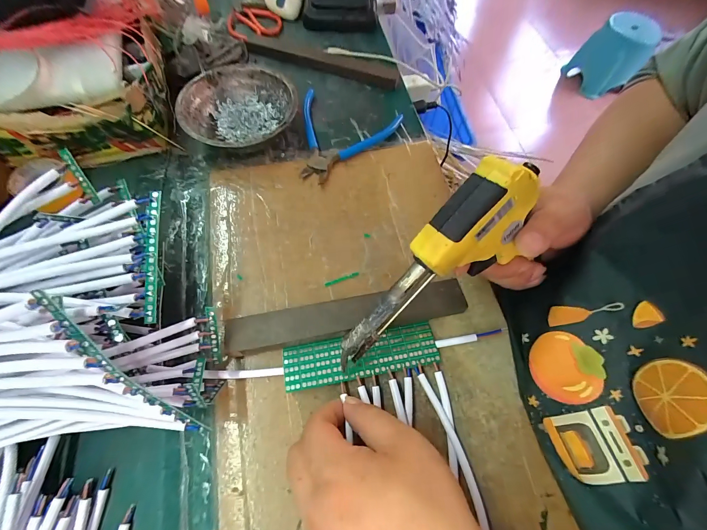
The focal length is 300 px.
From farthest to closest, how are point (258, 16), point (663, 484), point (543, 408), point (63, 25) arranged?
point (258, 16) → point (63, 25) → point (543, 408) → point (663, 484)

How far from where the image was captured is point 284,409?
24.3 centimetres

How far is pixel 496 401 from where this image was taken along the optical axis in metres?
0.250

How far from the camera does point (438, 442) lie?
235 millimetres

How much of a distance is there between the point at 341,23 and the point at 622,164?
0.415 meters

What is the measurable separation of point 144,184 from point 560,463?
457 mm

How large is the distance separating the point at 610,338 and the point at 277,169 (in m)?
0.336

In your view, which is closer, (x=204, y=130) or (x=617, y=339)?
(x=617, y=339)

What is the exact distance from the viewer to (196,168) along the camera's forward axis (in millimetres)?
341

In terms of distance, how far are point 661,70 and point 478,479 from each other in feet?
1.344

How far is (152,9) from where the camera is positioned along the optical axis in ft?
1.302

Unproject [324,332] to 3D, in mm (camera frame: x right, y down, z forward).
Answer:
(-24, 56, 251)

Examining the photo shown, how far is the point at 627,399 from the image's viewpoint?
0.201 metres

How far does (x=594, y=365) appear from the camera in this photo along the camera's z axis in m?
0.214

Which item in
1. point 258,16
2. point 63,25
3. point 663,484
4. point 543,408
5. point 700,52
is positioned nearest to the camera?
point 663,484

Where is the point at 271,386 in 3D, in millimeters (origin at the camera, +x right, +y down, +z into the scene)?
(-67, 100, 248)

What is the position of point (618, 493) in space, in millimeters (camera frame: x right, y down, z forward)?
(170, 146, 194)

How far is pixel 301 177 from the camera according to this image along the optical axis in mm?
333

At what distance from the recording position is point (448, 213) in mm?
196

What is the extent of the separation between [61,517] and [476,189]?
13.61 inches

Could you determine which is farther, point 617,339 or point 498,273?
point 498,273

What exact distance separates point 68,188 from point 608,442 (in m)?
0.416

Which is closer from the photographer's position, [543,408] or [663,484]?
[663,484]
